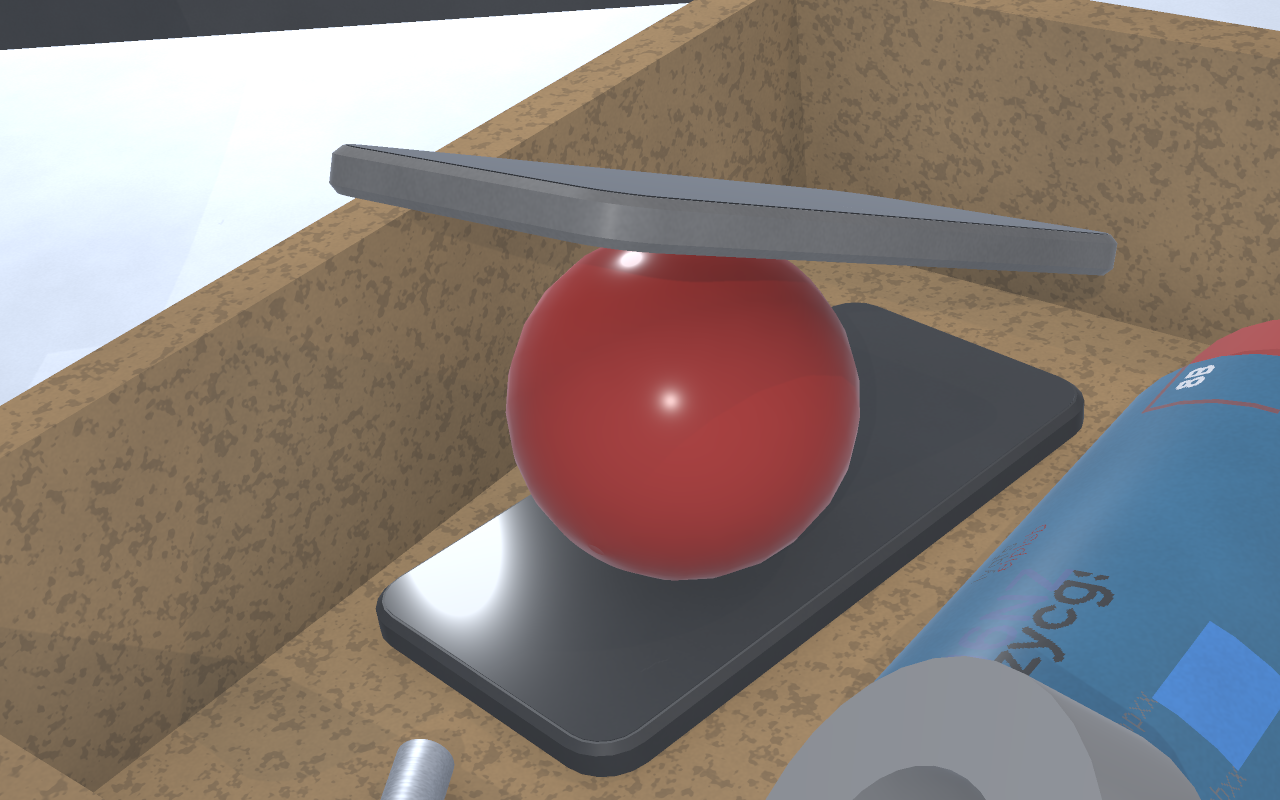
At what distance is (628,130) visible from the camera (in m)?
0.414

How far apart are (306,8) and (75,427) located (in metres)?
0.421

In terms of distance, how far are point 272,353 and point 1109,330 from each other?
0.200 metres

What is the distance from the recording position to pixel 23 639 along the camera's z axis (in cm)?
31.8

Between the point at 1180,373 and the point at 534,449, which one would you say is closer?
the point at 1180,373

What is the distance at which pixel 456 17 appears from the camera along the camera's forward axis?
2.305 ft

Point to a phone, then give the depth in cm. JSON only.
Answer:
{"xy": [704, 641], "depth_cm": 34.6}

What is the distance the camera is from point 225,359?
0.337m

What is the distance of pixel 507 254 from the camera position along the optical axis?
392 mm

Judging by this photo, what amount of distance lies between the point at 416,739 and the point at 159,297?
217mm

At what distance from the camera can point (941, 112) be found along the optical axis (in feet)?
1.450

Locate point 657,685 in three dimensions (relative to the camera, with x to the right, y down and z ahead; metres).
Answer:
(0.003, 0.052, 0.337)

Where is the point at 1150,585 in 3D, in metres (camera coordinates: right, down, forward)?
(0.068, 0.025, 0.248)

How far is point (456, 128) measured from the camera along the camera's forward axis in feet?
1.895

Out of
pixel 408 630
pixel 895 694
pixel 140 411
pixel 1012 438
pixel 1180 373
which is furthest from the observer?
pixel 1012 438

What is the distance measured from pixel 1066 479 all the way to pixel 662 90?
0.166 meters

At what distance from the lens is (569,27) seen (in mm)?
638

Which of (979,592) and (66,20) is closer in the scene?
(979,592)
